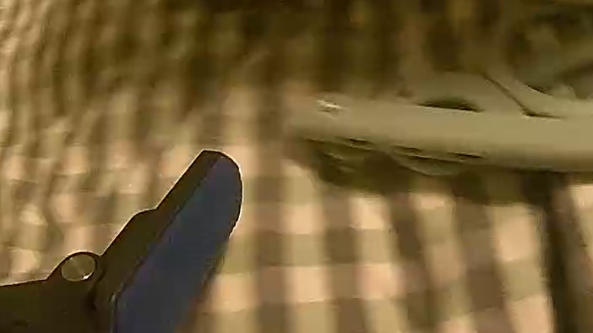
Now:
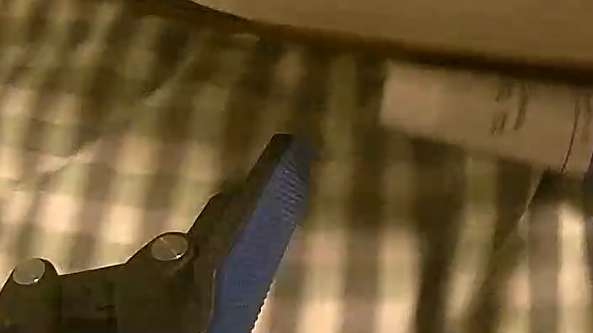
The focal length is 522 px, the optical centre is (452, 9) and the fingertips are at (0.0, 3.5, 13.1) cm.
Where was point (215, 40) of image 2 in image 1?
[290, 11]
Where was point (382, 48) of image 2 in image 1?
out of view
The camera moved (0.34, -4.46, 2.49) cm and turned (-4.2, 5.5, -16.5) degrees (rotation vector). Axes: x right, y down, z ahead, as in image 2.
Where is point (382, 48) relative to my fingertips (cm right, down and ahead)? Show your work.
In image 1: out of view, so can't triangulate
Depth by eye ~ 14.6 cm
Right of the camera = (x - centre x) * depth / focal length = (382 - 452) * 14.6 / 522 = -2.0 cm
Down from the camera = (y - centre y) * depth / focal length = (48 - 9) * 14.6 / 522 = 1.1 cm
From the fingertips = (right, down, depth) - fingertips = (-2.0, 1.1, 14.6) - (0.0, 3.5, 13.1) = (-2.0, -2.4, 1.5) cm
Between the fingers? no
